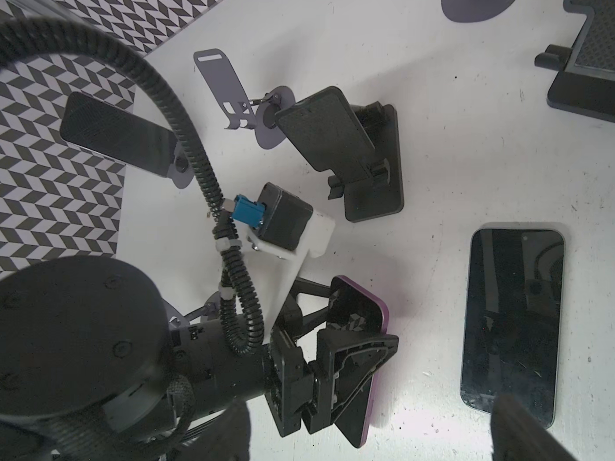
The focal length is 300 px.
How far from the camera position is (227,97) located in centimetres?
40.3

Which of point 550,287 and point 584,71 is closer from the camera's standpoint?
point 584,71

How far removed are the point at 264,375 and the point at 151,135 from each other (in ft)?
1.48

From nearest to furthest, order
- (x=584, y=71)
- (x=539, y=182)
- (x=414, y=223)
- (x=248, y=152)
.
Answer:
(x=584, y=71), (x=539, y=182), (x=414, y=223), (x=248, y=152)

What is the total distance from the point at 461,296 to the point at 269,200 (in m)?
0.19

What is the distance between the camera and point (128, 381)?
11.3 centimetres

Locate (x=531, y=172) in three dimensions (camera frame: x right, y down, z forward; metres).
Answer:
(0.192, -0.048, 0.225)

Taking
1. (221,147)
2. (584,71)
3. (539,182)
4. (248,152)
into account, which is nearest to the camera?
(584,71)

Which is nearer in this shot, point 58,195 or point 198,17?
point 198,17

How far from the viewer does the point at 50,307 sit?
0.386ft

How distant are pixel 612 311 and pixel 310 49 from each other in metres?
0.44

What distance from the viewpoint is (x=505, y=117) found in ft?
0.81

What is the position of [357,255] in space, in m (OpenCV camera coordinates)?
(0.059, 0.027, 0.324)

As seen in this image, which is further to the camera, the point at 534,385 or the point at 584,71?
the point at 534,385

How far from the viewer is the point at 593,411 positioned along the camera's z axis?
17.2 centimetres

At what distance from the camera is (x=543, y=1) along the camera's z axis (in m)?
0.24

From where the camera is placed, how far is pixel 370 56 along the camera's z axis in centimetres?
36.0

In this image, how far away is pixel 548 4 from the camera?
0.24 meters

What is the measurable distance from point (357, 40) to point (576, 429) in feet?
1.42

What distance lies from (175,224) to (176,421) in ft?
1.47

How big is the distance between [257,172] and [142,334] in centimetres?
35.8

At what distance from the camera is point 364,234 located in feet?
1.06

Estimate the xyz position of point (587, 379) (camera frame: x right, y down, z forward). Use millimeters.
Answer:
(207, 103, 177)
